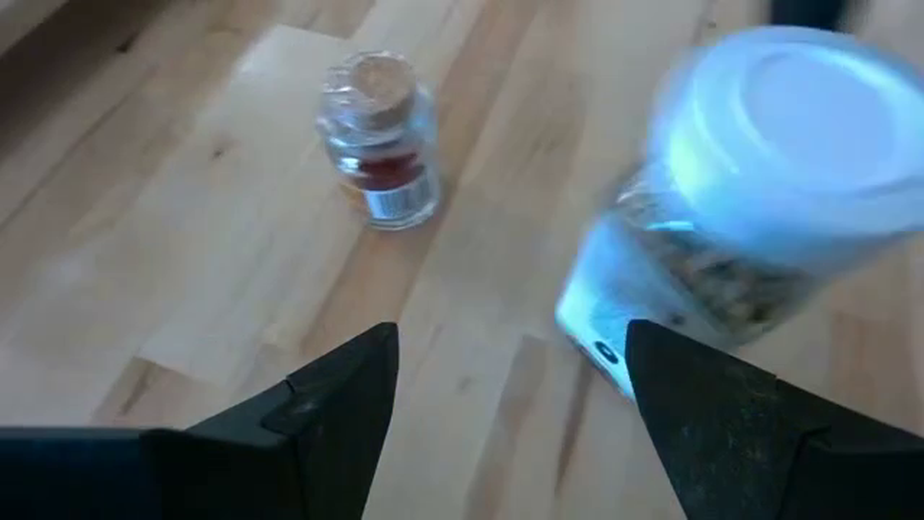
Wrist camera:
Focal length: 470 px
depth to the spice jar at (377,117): 145 millimeters
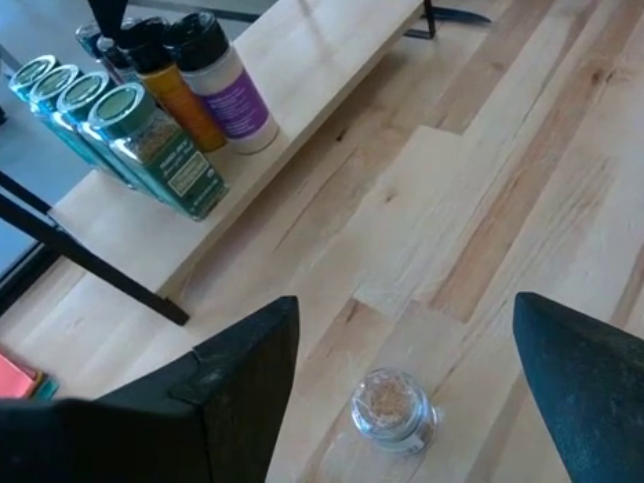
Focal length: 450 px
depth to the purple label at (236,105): 364 millimeters
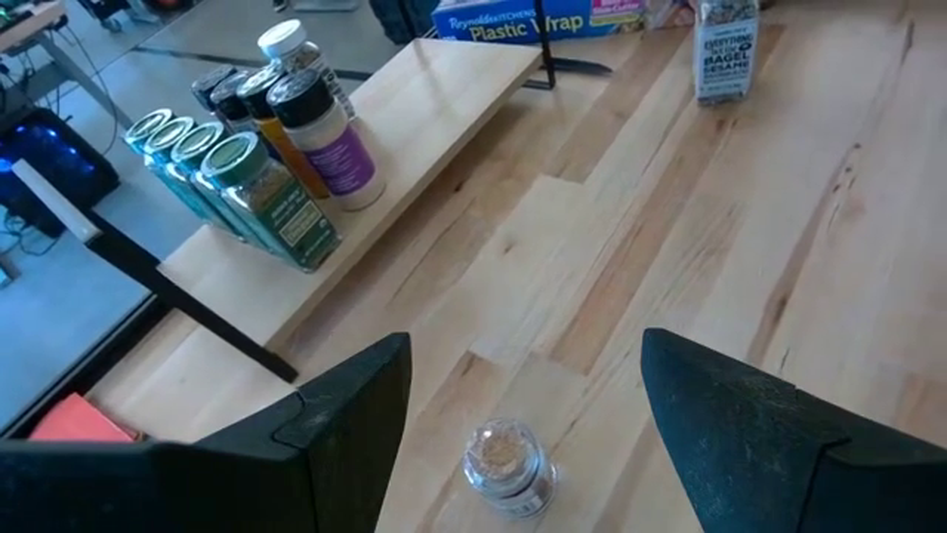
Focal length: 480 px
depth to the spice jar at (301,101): 343 millimeters
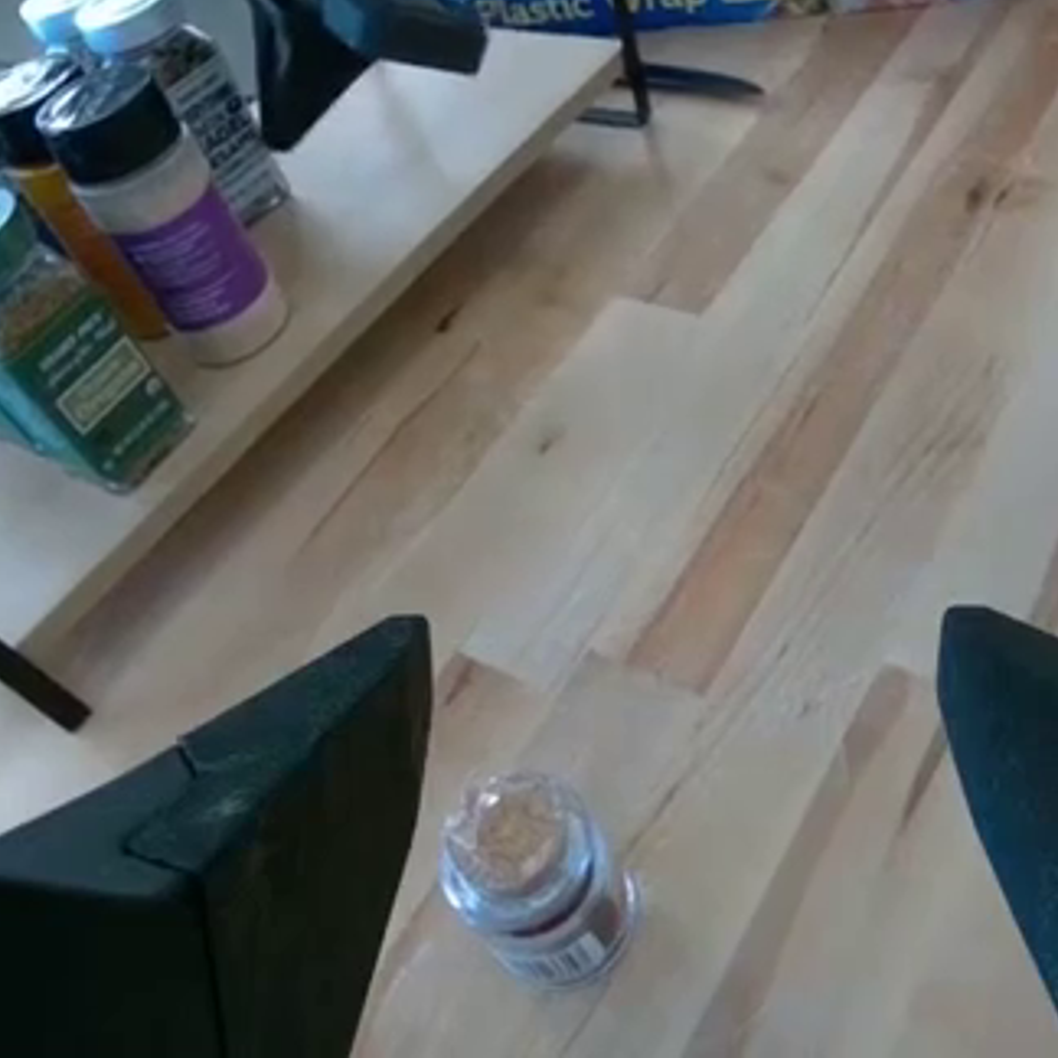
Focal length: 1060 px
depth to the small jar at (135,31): 428 millimeters
